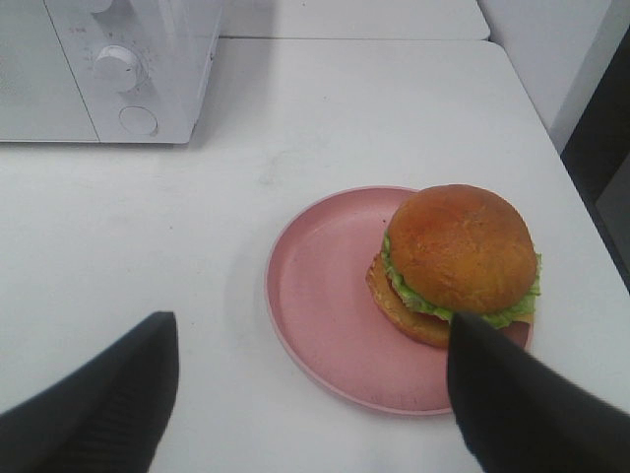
What is the depth value of the microwave located at (108, 69)?
=> 43.4cm
The burger located at (459, 261) nearer to the lens than point (537, 363)? Yes or no?
=> no
I'm wondering how far point (406, 386) is from the burger located at (459, 261).
=> 10.5cm
At what distance from the camera does point (406, 386) appear?
=> 35.3cm
what's the gap in depth from point (102, 333) to point (105, 155)
=> 14.2cm
camera to point (169, 324) longer than camera to point (582, 35)? Yes or no?
=> no
depth of point (160, 196)
=> 49.0cm
